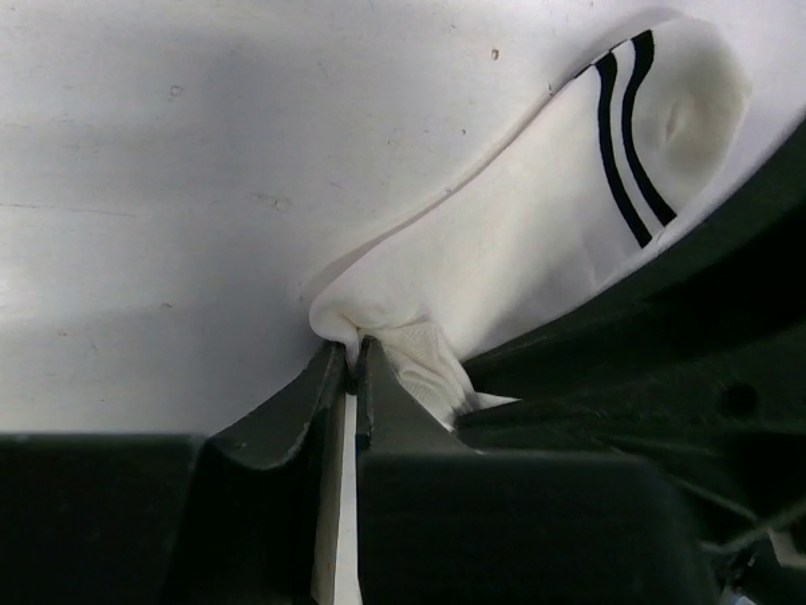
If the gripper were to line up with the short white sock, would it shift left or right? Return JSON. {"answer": "right"}
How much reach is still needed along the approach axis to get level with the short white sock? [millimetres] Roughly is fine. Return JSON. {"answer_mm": 41}
